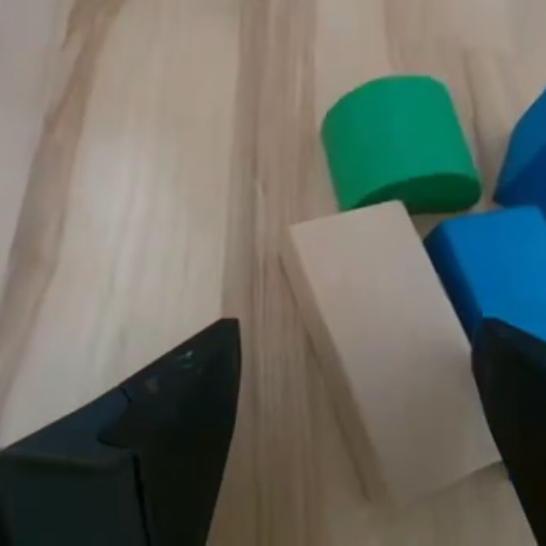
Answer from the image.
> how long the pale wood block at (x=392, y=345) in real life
6.0 centimetres.
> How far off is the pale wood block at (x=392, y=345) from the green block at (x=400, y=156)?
4.5 centimetres.
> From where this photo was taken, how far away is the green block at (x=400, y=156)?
12.5 centimetres.
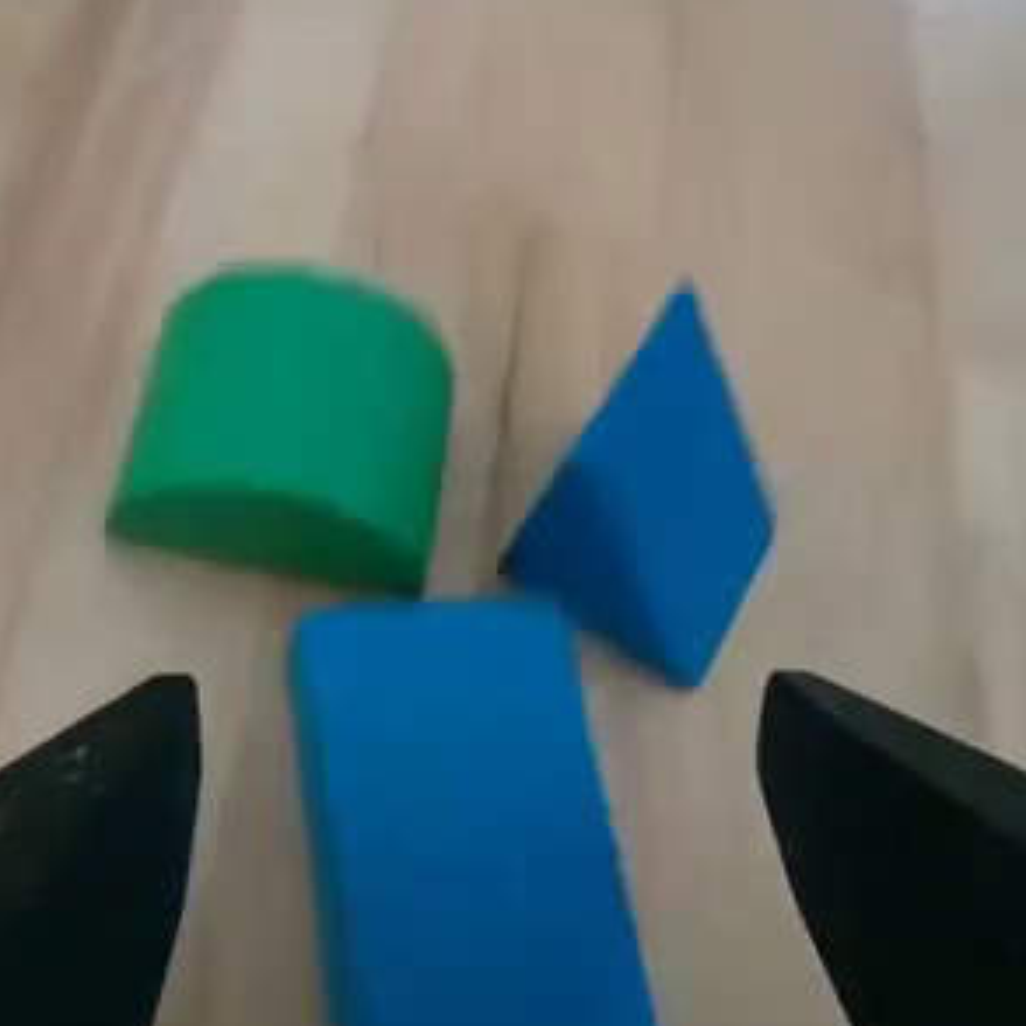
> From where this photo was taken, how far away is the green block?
12.2 centimetres.
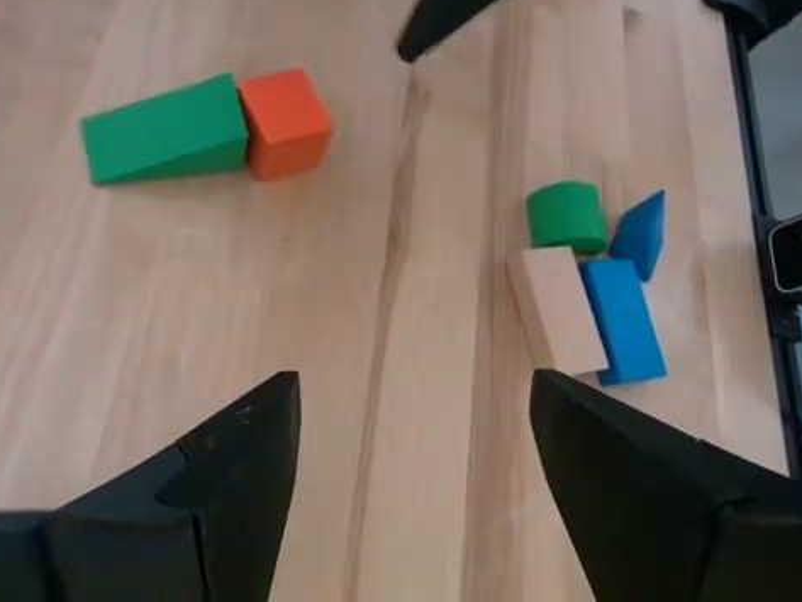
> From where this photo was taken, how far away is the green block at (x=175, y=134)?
21.5 centimetres.
